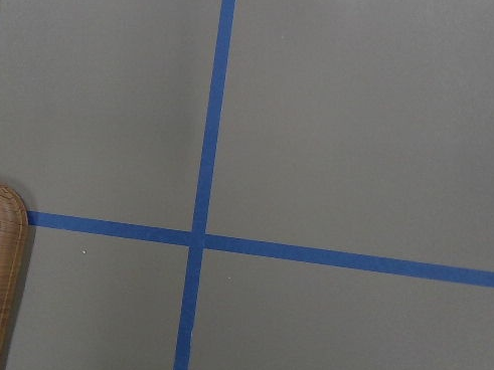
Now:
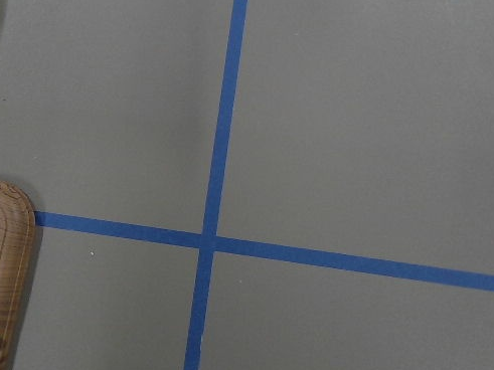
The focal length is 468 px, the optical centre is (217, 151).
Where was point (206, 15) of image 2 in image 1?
[195, 18]
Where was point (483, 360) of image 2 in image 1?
[465, 351]
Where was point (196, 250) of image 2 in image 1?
[186, 248]
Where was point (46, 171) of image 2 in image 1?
[39, 171]
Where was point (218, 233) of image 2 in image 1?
[208, 231]
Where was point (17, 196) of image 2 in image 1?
[10, 196]
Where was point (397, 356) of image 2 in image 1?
[382, 349]
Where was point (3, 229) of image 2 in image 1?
out of view
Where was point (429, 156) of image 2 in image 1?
[411, 154]
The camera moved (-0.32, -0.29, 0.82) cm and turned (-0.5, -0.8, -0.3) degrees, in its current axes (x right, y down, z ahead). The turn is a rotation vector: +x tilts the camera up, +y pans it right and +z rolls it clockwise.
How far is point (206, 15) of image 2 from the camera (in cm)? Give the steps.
In image 1: (195, 18)
Lens distortion: small
Without the rotation = (195, 18) rotated by (0.5, 0.8, 0.3) degrees = (202, 14)
Disparity in x = 202 - 206 = -4 px, too small to triangulate
Depth ~ 34.0 cm
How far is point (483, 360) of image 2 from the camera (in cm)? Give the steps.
In image 1: (465, 351)
Lens distortion: small
Without the rotation = (465, 351) rotated by (0.5, 0.8, 0.3) degrees = (471, 349)
Disparity in x = 471 - 483 = -12 px
Pixels from centre = 471 - 217 = 254 px
Depth = (focal length * move right - pixels from centre * move ahead) / disparity = (468 * (-0.32) - 254 * 0.82) / (-12) = (-149.76 - 208.28) / (-12) = -358.04 / (-12) = 29.8 cm
